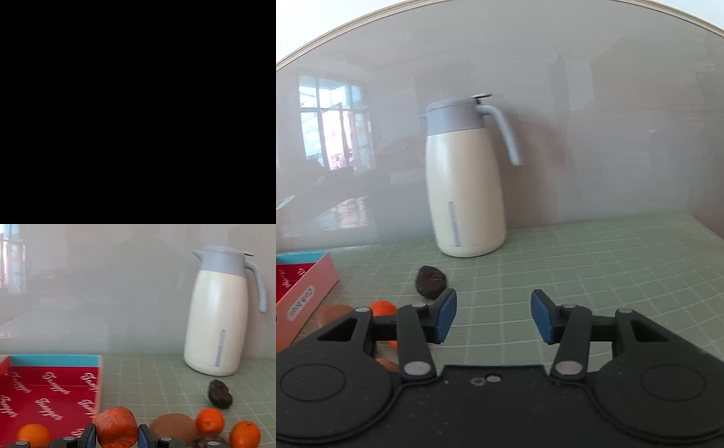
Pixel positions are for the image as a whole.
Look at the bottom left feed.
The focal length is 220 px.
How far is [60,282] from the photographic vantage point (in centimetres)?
49.9

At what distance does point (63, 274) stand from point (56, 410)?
1.111 ft

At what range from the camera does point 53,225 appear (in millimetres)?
460

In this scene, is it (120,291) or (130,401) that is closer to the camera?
(130,401)

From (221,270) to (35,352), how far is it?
0.489 metres

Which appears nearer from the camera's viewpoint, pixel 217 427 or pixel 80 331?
pixel 217 427

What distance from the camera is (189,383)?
40.2 cm

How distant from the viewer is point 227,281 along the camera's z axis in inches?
15.47

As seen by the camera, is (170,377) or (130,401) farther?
(170,377)

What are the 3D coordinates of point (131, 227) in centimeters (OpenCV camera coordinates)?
(-0.8, -26.2, 47.4)

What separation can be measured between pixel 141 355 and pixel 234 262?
0.302m

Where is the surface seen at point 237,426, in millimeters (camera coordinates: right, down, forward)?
(127, 106, 233)

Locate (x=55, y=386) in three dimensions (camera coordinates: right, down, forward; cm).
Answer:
(-14.3, 8.5, 34.7)

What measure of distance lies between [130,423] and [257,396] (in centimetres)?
33.6

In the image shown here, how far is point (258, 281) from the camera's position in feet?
1.334

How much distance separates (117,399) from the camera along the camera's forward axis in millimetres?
332

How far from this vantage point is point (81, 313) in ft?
1.706

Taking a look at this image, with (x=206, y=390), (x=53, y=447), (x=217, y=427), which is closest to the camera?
(x=53, y=447)

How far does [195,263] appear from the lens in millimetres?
501

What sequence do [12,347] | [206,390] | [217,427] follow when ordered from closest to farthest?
[217,427], [206,390], [12,347]

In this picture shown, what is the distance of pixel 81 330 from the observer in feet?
1.743

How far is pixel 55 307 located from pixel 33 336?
10.1cm

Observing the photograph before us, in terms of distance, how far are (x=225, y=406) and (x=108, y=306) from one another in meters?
0.345
